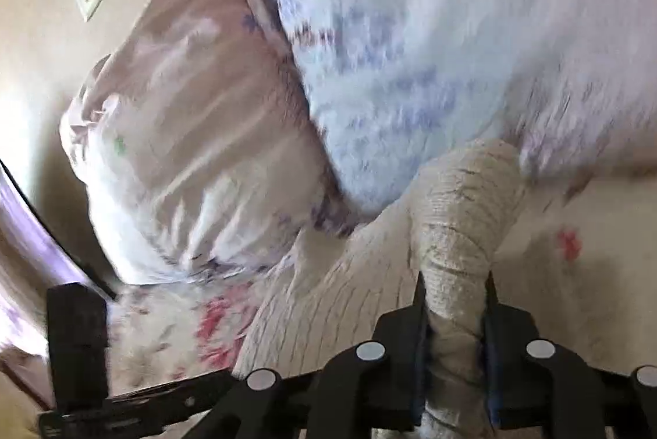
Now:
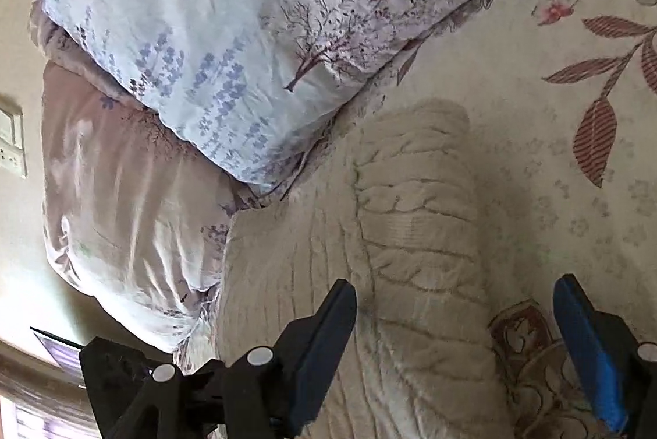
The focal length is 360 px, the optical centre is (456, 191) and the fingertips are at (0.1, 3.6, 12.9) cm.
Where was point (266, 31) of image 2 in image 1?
[506, 94]
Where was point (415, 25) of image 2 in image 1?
[607, 164]
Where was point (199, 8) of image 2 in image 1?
[461, 26]
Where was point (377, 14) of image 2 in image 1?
[596, 141]
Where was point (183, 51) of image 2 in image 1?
[403, 48]
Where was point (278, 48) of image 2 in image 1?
[501, 114]
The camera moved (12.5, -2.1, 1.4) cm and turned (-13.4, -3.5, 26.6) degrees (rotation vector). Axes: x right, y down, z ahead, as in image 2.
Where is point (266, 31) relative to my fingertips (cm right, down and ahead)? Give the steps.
Same point in image 1: (506, 94)
Lens distortion: too large to triangulate
Estimated depth ≈ 19.3 cm
Right of the camera ≈ -12.3 cm
Down from the camera ≈ -10.4 cm
Offset = (right, down, depth) - fingertips = (-12.3, -10.4, 19.3) - (0.1, 3.6, 12.9) = (-12.4, -14.0, 6.4) cm
Would the fingertips close on that exact spot? no
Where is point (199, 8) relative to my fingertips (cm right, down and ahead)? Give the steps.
Same point in image 1: (461, 26)
Lens distortion: too large to triangulate
Estimated depth ≈ 16.8 cm
Right of the camera ≈ -16.8 cm
Down from the camera ≈ -12.0 cm
Offset = (right, down, depth) - fingertips = (-16.8, -12.0, 16.8) - (0.1, 3.6, 12.9) = (-16.9, -15.6, 3.9) cm
Would the fingertips close on that exact spot? no
